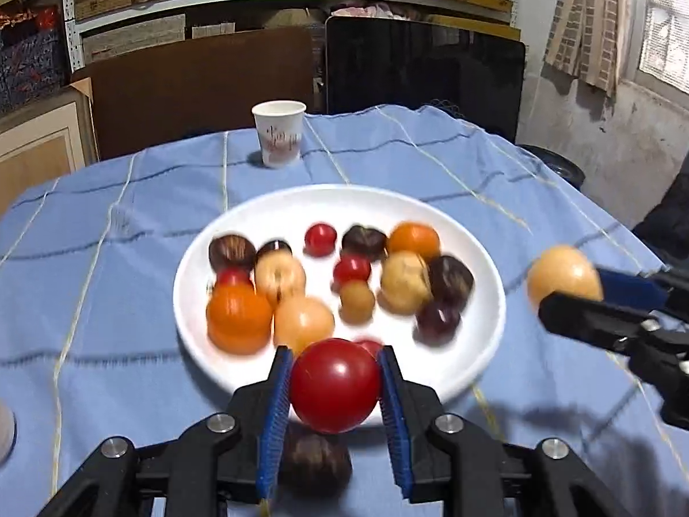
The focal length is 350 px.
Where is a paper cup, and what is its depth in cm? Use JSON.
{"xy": [280, 133], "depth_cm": 43.6}
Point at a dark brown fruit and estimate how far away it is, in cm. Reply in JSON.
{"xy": [317, 464], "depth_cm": 17.2}
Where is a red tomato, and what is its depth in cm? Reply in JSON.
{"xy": [334, 386], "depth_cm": 10.2}
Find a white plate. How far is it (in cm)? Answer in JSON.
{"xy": [483, 259], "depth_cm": 28.4}
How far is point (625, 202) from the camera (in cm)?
110.3
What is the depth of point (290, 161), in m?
0.474
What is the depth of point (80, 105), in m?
0.884
